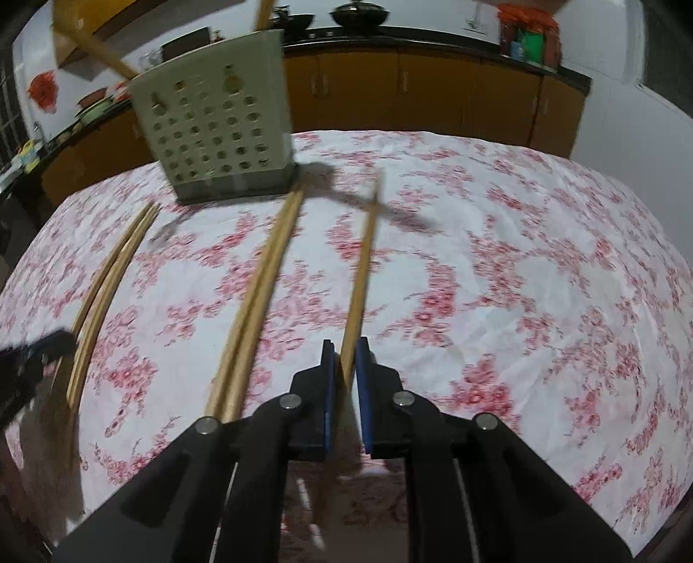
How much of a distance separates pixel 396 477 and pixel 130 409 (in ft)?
0.477

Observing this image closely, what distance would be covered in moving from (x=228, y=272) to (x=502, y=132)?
1.566m

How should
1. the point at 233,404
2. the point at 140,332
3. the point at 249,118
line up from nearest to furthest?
the point at 233,404 → the point at 140,332 → the point at 249,118

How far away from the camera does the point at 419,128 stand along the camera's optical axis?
47.16 inches

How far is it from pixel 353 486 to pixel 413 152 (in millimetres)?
304

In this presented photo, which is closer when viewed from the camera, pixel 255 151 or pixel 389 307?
pixel 389 307

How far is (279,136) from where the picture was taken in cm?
18.7

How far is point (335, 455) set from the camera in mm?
99

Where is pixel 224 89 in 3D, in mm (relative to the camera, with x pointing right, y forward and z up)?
(-88, 147, 140)

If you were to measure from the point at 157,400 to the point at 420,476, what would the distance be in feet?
0.447

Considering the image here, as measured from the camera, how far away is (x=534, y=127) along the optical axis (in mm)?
1069

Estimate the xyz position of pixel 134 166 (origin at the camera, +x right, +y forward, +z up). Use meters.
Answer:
(-1.397, 1.266, 0.760)

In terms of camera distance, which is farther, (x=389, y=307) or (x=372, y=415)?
(x=389, y=307)

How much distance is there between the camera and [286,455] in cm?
6.2

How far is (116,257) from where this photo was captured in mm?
193

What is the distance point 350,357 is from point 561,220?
24.1 centimetres

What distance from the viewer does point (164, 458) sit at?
49 millimetres

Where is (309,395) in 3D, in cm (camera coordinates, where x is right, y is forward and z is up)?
(-1.2, 8.5, -3.8)

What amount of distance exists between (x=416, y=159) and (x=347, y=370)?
236 mm

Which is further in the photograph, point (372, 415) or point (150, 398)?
point (150, 398)

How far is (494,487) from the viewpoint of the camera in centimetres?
4.3

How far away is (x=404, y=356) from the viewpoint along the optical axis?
0.128m

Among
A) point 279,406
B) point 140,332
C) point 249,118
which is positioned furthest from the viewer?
point 249,118
